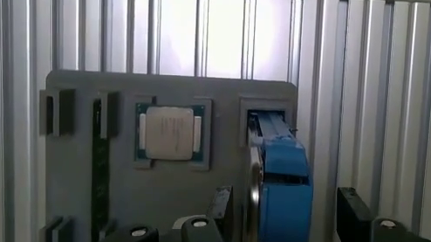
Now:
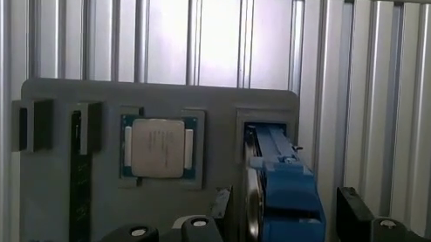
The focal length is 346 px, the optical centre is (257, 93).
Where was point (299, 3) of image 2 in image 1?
[298, 1]
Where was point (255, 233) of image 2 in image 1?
[256, 197]
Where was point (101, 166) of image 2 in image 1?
[118, 149]
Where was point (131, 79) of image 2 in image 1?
[144, 71]
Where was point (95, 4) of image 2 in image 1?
[112, 3]
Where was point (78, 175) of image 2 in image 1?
[98, 157]
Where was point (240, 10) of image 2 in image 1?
[243, 8]
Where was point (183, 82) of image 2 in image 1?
[192, 74]
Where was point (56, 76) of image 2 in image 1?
[77, 68]
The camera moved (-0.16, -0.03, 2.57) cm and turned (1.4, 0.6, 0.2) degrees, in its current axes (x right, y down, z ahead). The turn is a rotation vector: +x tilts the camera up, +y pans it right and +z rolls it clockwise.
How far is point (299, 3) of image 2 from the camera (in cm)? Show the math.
Match in image 1: (298, 1)
Lens distortion: small
Corrected for the turn = (298, 1) rotated by (-1.4, -0.6, -0.2) degrees = (294, 10)
Disparity in y = 10 − 3 = 7 px, too small to triangulate
Depth ≈ 26.3 cm
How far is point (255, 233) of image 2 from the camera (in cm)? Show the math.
Match in image 1: (256, 197)
Lens distortion: small
Corrected for the turn = (256, 197) rotated by (-1.4, -0.6, -0.2) degrees = (253, 206)
Disparity in y = 206 − 233 = -27 px
Pixels from centre = 206 − 93 = 113 px
Depth = (focal length × move down − pixels from centre × move ahead) / disparity = (346 × (-0.03) − 113 × 2.57) / (-27) = (-10.38 − 290.41) / (-27) = -300.79 / (-27) = 11.1 cm
